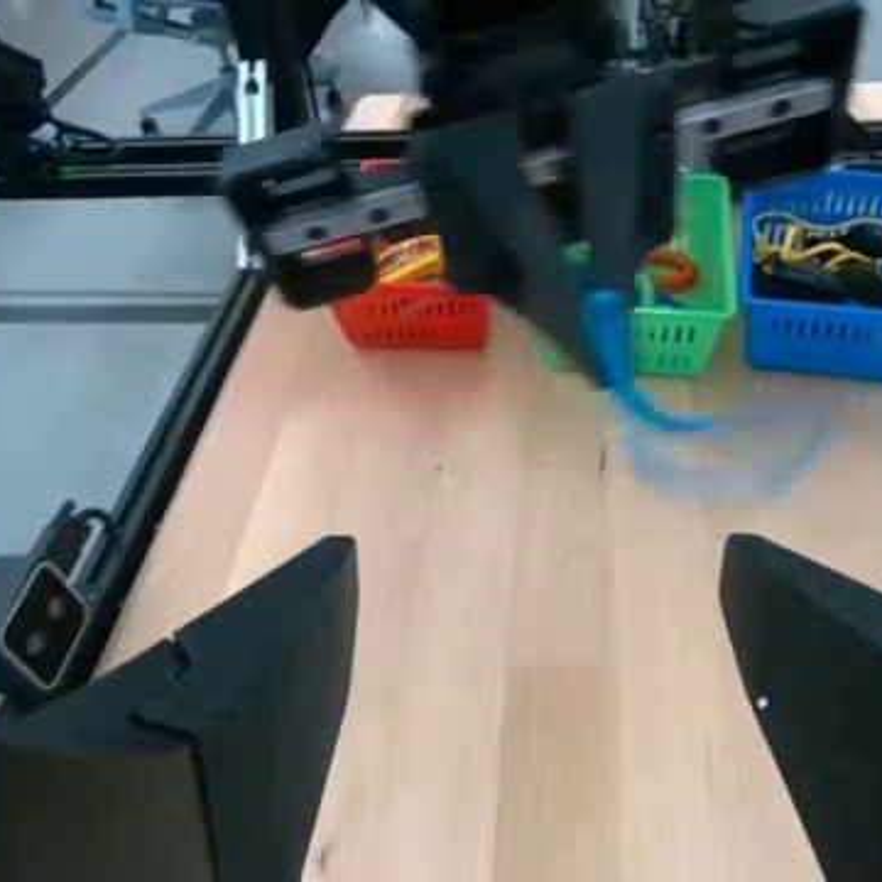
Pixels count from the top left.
**Compute the lateral displacement of the blue basket at (817, 339) from the center of the fingertips.**
It comes to 7.0 inches right.

**What distance separates the red basket at (405, 314) from the camera?**
About 19.1 inches.

**Determine whether the red basket at (405, 314) is positioned to the right of the gripper in the frame. Return a boolean.**
false

**Advance the TCP 20 inches along its approach direction: would it remain short of the blue basket at (817, 339)? Return a boolean.**
false

**Tell me whether the green basket at (677, 331) is left or right of the end effector.**
It's right for the green basket at (677, 331).

